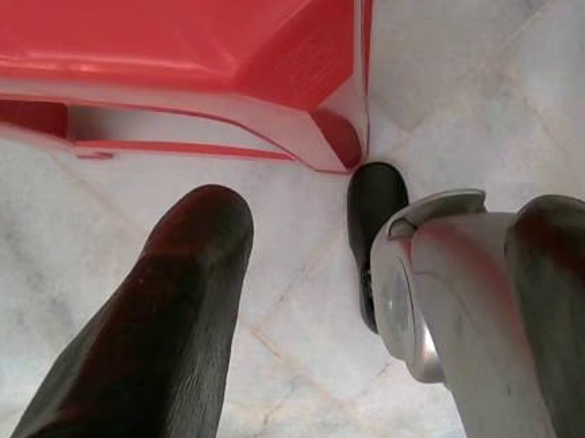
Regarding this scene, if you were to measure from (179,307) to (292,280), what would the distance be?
573mm

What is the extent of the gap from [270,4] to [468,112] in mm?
474

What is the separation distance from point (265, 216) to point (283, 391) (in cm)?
20.6

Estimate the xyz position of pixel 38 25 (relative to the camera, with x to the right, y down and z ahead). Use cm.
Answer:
(-8.2, -6.3, 18.4)

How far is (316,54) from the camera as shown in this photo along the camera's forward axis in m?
0.190

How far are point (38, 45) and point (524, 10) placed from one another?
1.813 ft

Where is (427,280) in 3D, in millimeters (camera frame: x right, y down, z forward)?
(66, 30, 265)

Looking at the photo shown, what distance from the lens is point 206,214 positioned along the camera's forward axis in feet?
0.310

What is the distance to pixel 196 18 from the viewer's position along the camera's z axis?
0.180 meters

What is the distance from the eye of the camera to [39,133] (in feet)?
1.545

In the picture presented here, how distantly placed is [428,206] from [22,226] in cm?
50.3

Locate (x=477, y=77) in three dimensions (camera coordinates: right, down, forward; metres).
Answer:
(0.207, -0.158, 0.597)

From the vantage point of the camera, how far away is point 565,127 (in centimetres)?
59.7

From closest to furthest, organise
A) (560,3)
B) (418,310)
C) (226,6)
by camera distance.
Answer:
(226,6)
(418,310)
(560,3)

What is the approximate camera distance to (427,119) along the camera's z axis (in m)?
0.607

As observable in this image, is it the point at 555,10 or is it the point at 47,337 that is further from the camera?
the point at 47,337

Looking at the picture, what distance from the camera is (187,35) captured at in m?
0.182

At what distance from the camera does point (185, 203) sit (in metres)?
0.104

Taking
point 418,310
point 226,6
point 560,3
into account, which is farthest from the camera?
point 560,3

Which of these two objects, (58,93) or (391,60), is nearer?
(58,93)

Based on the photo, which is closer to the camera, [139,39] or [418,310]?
[139,39]

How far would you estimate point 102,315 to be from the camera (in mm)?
69

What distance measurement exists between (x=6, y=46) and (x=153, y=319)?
158 millimetres
